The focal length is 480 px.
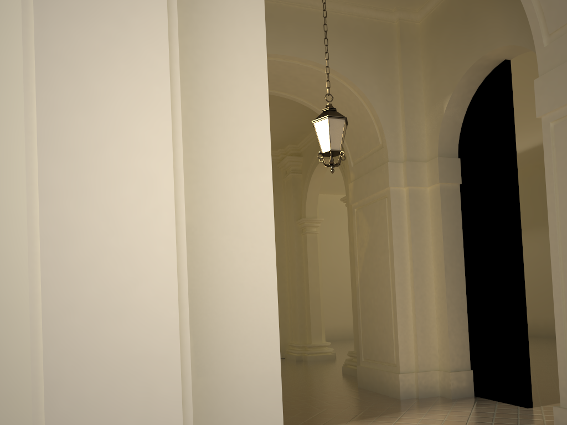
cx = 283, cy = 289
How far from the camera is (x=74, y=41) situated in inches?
81.5

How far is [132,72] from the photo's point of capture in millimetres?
2143

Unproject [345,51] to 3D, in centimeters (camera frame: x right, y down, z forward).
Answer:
(103, -397, 807)

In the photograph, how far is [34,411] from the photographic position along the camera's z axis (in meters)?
1.98

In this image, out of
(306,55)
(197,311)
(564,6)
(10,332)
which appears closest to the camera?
(197,311)

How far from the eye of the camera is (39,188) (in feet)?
6.55

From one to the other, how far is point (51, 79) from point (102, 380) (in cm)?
128

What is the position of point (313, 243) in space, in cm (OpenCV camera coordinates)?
(90, -139, 1466)

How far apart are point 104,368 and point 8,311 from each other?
1.94 meters

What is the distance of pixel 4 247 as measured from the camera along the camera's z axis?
11.6ft

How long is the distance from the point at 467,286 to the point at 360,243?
84.3 inches

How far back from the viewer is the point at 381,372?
8.58 metres

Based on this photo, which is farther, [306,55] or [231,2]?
[306,55]

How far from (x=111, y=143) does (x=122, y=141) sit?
47 millimetres

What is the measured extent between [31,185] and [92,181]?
0.24 metres

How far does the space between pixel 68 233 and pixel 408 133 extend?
290 inches

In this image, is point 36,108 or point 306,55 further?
point 306,55

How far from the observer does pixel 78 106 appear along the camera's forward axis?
206 cm

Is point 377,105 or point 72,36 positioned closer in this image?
point 72,36

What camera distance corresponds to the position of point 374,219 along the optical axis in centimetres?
875

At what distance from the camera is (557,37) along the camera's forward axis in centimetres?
509

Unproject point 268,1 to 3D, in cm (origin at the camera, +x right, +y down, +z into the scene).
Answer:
(-24, -455, 767)

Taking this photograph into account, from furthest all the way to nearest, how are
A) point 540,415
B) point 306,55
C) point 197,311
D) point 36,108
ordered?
point 306,55 → point 540,415 → point 197,311 → point 36,108
